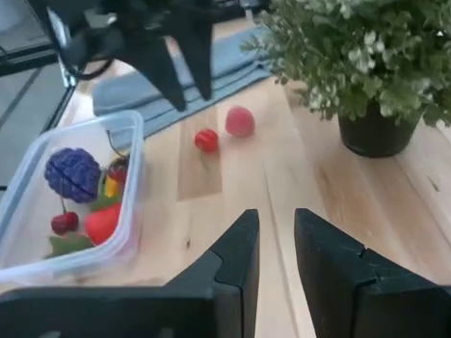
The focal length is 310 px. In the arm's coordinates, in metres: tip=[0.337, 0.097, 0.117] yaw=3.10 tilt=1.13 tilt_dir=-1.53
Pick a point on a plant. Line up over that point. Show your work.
Plant: pixel (398, 49)
Going straight down, the gripper lands at: (296, 335)
Error right in the picture ~ 0.073 m
Error up in the picture ~ 0.100 m
Picture right, in the arm's axes = (cos(yaw), sin(yaw)) = (cos(3.10), sin(3.10)) = (-0.999, 0.042)
Picture up, in the arm's axes = (-sin(yaw), cos(yaw)) = (-0.042, -0.999)
Move = error right * picture right + error up * picture up = 0.073 * (-0.999, 0.042) + 0.100 * (-0.042, -0.999) = (-0.077, -0.097) m
Goal = tip + move = (0.337, 0.097) + (-0.077, -0.097) = (0.260, 0.000) m
Distance to move = sqrt((-0.077)**2 + (-0.097)**2) = 0.124 m
Lined up before moving (within 0.02 m)? 0.124 >= 0.02, so no
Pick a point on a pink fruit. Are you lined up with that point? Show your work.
Pink fruit: pixel (240, 119)
Going straight down, the gripper lands at: (296, 335)
Error right in the picture ~ -0.037 m
Error up in the picture ~ 0.208 m
Picture right, in the arm's axes = (cos(yaw), sin(yaw)) = (cos(3.10), sin(3.10)) = (-0.999, 0.042)
Picture up, in the arm's axes = (-sin(yaw), cos(yaw)) = (-0.042, -0.999)
Move = error right * picture right + error up * picture up = -0.037 * (-0.999, 0.042) + 0.208 * (-0.042, -0.999) = (0.028, -0.209) m
Goal = tip + move = (0.337, 0.097) + (0.028, -0.209) = (0.365, -0.112) m
Distance to move = sqrt(0.028**2 + (-0.209)**2) = 0.211 m
Lined up (within 0.02 m)? 0.211 >= 0.02, so no
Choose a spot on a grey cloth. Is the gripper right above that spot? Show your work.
Grey cloth: pixel (126, 91)
Going straight down, the gripper lands at: (296, 335)
Error right in the picture ~ -0.205 m
Error up in the picture ~ 0.321 m
Picture right, in the arm's axes = (cos(yaw), sin(yaw)) = (cos(3.10), sin(3.10)) = (-0.999, 0.042)
Picture up, in the arm's axes = (-sin(yaw), cos(yaw)) = (-0.042, -0.999)
Move = error right * picture right + error up * picture up = -0.205 * (-0.999, 0.042) + 0.321 * (-0.042, -0.999) = (0.191, -0.329) m
Goal = tip + move = (0.337, 0.097) + (0.191, -0.329) = (0.528, -0.232) m
Distance to move = sqrt(0.191**2 + (-0.329)**2) = 0.380 m
Lined up (within 0.02 m)? 0.380 >= 0.02, so no
